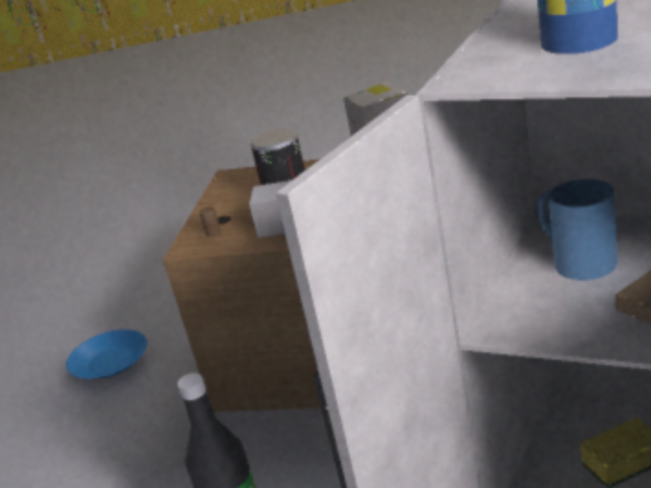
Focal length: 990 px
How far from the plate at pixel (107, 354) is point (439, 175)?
1.00 m

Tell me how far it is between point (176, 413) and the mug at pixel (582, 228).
0.79 m

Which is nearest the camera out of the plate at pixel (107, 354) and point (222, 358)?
point (222, 358)

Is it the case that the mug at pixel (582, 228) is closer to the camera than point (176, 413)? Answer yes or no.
yes

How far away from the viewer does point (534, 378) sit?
1.41 m

